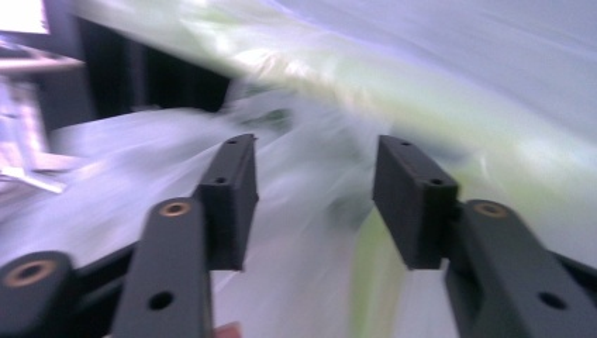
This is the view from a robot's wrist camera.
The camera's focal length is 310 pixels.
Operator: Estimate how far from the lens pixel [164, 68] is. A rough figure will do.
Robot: Maybe 148 cm.
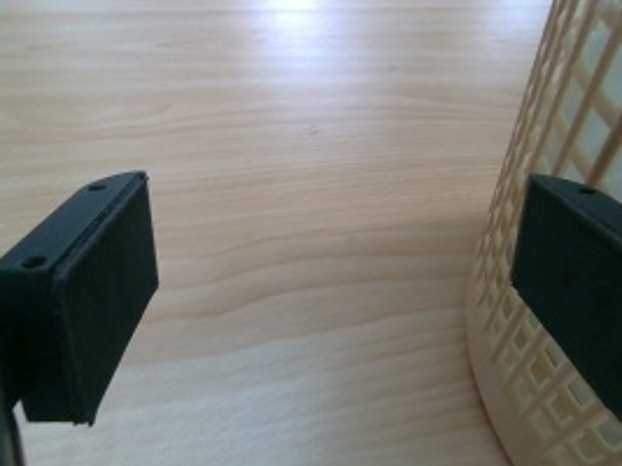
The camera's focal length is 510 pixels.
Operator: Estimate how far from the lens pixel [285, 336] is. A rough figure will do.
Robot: Maybe 19 cm.
